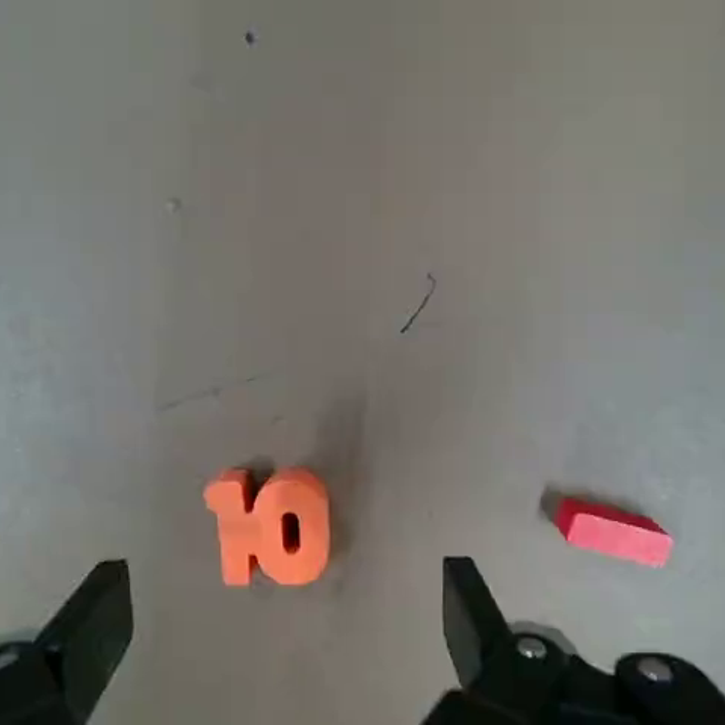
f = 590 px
**Question:** With the gripper opened to 4 cm, will the small red flat block fit between the fingers?
**Answer:** yes

**Question:** From the camera, how far is the small red flat block? Give it in cm.
**Answer:** roughly 18.3 cm

